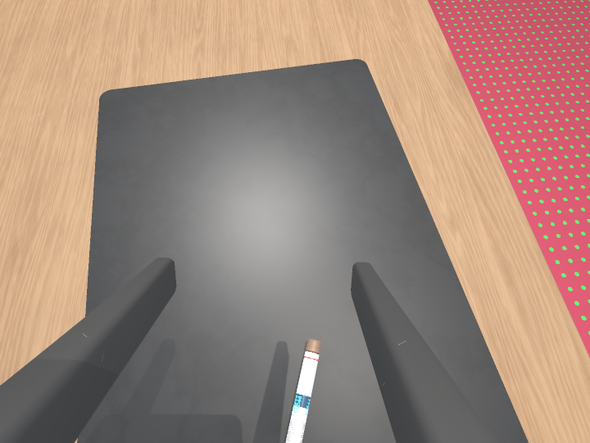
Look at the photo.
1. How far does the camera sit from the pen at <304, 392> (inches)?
8.8
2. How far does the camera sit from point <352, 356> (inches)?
9.6
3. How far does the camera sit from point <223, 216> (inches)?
11.5
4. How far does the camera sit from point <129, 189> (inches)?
11.9
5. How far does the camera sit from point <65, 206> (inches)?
11.5
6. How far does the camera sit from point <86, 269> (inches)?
10.6
